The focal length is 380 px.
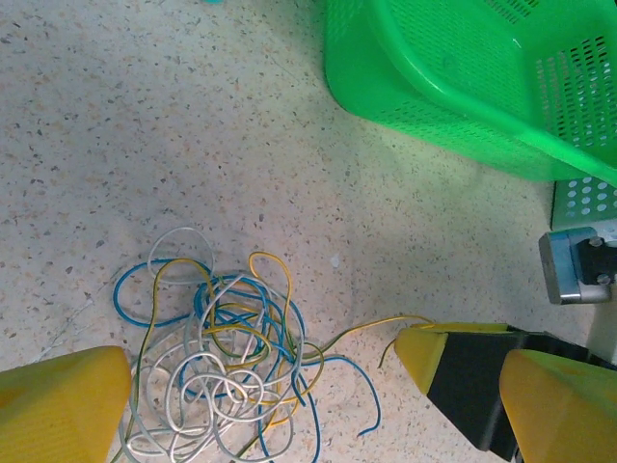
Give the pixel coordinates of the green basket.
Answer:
(424,96)

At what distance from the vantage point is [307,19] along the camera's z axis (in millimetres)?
302

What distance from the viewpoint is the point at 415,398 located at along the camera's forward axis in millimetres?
286

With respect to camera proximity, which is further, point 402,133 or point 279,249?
point 402,133

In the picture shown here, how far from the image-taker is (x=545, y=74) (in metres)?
0.458

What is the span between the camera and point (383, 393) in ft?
0.888

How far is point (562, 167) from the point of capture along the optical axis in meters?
0.351

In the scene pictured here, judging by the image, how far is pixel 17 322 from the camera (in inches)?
6.73

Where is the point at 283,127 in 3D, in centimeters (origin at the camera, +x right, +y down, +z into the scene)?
(-1.8, -7.4, 27.0)

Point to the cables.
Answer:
(222,357)

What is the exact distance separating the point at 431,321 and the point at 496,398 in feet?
0.429

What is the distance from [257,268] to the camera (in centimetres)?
23.9

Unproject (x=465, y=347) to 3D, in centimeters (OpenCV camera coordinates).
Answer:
(8.0, 5.9, 19.0)

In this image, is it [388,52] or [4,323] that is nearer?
[4,323]

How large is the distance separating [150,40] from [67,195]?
110 millimetres

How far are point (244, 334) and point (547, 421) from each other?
174 mm

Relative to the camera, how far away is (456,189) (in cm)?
36.2

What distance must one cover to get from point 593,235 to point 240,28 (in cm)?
25.8

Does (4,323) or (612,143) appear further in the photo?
(612,143)
